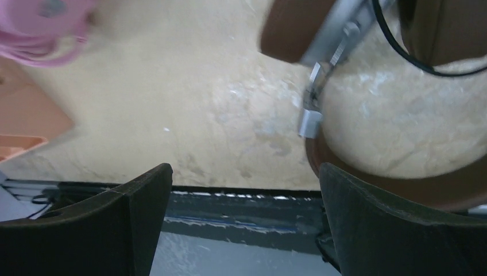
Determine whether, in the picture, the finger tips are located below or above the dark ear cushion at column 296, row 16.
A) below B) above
A
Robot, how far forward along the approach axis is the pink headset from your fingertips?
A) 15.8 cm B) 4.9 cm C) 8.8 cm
C
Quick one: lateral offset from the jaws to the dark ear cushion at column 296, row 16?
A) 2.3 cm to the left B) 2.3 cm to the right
B
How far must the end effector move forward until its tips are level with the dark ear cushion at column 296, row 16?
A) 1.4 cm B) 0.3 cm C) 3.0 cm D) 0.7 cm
C
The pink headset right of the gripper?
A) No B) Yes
A
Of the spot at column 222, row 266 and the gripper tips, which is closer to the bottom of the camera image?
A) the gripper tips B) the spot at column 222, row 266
B
